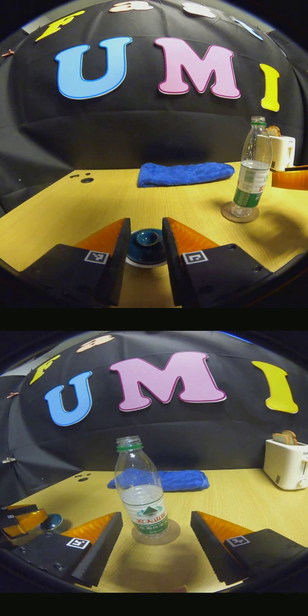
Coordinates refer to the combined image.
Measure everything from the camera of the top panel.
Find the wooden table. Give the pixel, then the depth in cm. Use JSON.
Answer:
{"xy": [75, 213], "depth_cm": 26.3}

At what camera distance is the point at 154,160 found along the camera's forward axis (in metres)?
0.561

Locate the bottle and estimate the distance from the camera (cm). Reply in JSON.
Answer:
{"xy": [252, 171], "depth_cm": 19.3}

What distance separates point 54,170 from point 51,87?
0.455m

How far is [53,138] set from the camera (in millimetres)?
483

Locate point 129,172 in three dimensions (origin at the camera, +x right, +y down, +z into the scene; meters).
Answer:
(-0.106, 0.091, 0.584)

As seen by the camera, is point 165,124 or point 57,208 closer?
point 57,208

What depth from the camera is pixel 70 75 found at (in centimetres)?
37.4

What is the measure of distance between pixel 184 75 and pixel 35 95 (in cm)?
64.0

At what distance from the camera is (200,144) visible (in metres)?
0.530

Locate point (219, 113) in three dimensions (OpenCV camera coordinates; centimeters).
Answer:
(26.3, -18.1, 47.3)

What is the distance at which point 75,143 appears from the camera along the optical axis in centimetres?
51.0

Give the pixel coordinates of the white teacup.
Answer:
(146, 264)

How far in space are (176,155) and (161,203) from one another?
27.2cm

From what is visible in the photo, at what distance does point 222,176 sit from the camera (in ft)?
1.365

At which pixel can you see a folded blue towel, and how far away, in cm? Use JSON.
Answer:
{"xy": [186, 173], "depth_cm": 48.5}

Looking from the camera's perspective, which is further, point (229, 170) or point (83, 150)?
point (83, 150)

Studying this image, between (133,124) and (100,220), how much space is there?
1.243 ft

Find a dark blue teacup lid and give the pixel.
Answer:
(146, 247)

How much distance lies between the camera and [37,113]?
0.413 meters

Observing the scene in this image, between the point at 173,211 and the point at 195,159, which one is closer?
the point at 173,211

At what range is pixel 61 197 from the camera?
1.117ft
